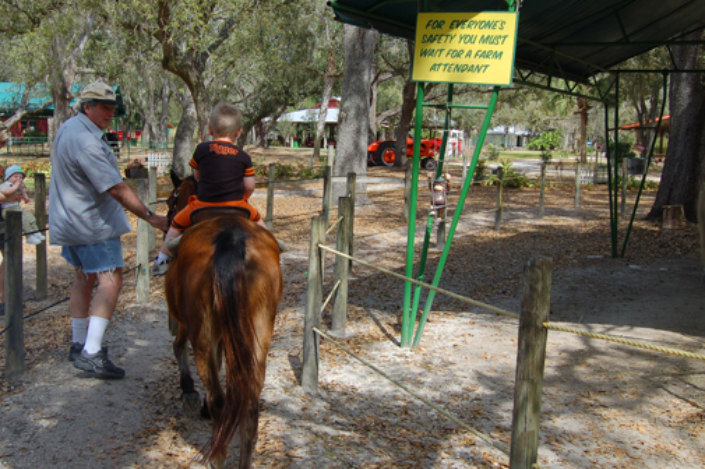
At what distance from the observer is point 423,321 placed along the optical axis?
5.69 metres

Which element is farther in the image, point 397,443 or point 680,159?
point 680,159

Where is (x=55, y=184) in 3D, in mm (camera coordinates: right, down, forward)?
(-2098, -349, 4194)

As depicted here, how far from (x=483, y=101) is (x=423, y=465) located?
129 ft

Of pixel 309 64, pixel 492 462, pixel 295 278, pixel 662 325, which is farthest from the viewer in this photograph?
pixel 309 64

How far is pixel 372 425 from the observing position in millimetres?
4186

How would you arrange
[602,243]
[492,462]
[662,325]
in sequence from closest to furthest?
[492,462], [662,325], [602,243]

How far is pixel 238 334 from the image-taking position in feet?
10.1

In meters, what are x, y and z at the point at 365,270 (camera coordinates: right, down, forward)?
(0.17, 0.49, 8.74)

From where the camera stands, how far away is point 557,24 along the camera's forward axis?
7188mm

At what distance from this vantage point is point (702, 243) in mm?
7968

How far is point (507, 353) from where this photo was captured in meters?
5.66

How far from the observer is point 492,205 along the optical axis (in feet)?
55.8

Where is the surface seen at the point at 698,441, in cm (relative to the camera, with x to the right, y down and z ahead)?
(218, 130, 409)

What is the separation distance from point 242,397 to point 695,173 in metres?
12.8

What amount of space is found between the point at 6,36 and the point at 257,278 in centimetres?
1865

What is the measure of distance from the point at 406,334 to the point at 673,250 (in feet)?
22.7

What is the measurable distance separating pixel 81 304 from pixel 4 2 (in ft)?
41.8

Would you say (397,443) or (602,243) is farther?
(602,243)

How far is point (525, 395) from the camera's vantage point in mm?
2680

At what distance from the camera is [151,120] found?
138ft

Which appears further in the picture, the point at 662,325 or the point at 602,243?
the point at 602,243

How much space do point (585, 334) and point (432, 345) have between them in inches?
125
